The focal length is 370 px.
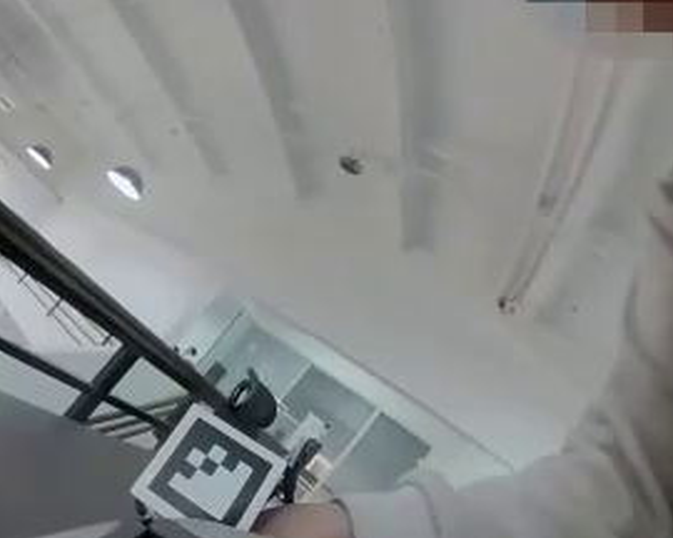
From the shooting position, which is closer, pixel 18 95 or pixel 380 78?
pixel 380 78

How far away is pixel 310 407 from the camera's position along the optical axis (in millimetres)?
5237

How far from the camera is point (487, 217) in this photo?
3.609 metres

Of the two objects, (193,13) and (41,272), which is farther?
(193,13)

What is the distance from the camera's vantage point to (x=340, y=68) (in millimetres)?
3295

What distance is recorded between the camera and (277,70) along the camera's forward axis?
361.9 cm

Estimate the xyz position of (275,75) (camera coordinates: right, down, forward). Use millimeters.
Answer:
(-461, -1880, 3631)

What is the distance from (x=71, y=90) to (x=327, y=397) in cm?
602.2

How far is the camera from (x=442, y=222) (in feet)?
13.145

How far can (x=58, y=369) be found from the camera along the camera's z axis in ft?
2.314

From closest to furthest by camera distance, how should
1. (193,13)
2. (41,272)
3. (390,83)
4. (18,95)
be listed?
1. (41,272)
2. (390,83)
3. (193,13)
4. (18,95)

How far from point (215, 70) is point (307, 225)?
2076 mm

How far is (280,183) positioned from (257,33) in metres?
1.992

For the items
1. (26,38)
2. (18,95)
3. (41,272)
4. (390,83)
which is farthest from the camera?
(18,95)

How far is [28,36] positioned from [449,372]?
264.68 inches

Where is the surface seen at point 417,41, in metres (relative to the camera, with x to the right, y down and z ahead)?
(0.658, -1.553, 2.702)

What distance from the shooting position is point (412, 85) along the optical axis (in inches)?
115.61

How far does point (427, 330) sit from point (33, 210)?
22.007ft

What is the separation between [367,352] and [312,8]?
307.4 cm

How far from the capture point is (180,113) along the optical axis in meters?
4.413

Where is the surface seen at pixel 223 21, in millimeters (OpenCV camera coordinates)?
(-833, -2363, 3269)

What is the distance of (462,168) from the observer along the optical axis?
3.390 meters
